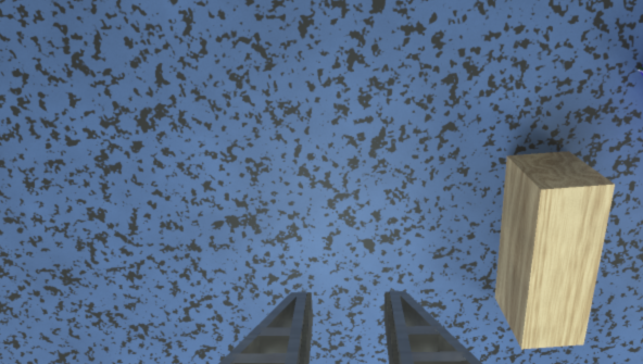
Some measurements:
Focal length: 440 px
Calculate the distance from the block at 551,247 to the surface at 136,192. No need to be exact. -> Roughly 25 centimetres in a straight line.
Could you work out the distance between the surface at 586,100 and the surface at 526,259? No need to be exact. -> approx 10 centimetres
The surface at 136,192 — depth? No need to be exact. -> The camera is 28 centimetres from the surface at 136,192.
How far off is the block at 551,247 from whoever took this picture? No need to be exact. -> I'd estimate 24 centimetres.
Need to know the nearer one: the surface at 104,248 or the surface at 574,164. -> The surface at 574,164 is closer.
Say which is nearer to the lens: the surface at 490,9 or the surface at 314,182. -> Looks like the surface at 490,9.
